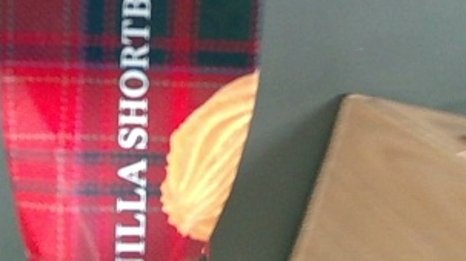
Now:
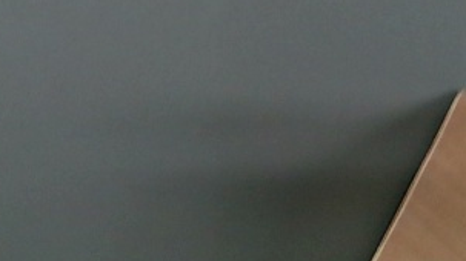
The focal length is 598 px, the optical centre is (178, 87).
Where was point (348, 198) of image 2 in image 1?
[253, 220]
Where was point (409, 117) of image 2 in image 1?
[301, 128]
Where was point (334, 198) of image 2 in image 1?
[239, 223]
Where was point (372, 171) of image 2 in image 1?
[273, 188]
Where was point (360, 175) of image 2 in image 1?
[261, 195]
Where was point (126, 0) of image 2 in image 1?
out of view
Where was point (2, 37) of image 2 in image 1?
out of view
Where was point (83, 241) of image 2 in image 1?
out of view
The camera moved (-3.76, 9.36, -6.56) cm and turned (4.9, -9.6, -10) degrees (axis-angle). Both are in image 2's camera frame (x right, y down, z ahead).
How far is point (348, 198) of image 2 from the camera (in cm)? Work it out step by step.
In image 1: (253, 220)
Lens distortion: small
With the camera's turn undone = (253, 220) rotated by (-4.9, 9.6, 10) degrees = (330, 301)
Shift in y = 301 - 198 = 103 px
Pixels from centre = 301 - 87 = 214 px
Depth = (focal length * move down - pixels from centre * move ahead) / shift = (598 * 9.36 - 214 * (-6.56)) / 103 = (5597.28 - (-1403.84)) / 103 = 7001.12 / 103 = 68.0 cm
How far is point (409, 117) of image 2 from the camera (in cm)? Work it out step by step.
In image 1: (301, 128)
Lens distortion: small
With the camera's turn undone = (301, 128) rotated by (-4.9, 9.6, 10) degrees = (397, 214)
Shift in y = 214 - 117 = 97 px
Pixels from centre = 214 - 87 = 127 px
Depth = (focal length * move down - pixels from centre * move ahead) / shift = (598 * 9.36 - 127 * (-6.56)) / 97 = (5597.28 - (-833.12)) / 97 = 6430.4 / 97 = 66.3 cm
